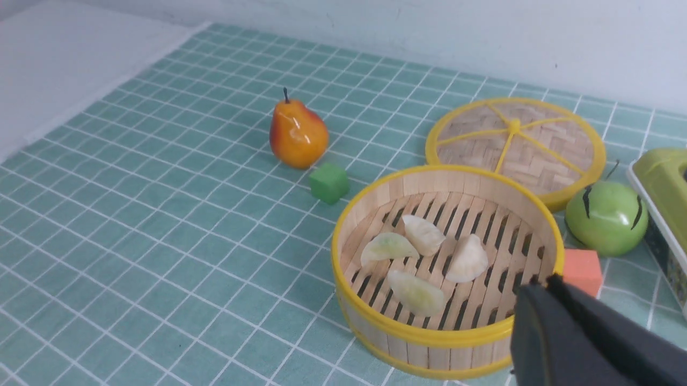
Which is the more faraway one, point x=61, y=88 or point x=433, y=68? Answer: The more distant is point x=61, y=88.
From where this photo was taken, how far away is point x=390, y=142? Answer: 0.718 m.
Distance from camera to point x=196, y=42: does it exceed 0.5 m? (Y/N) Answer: Y
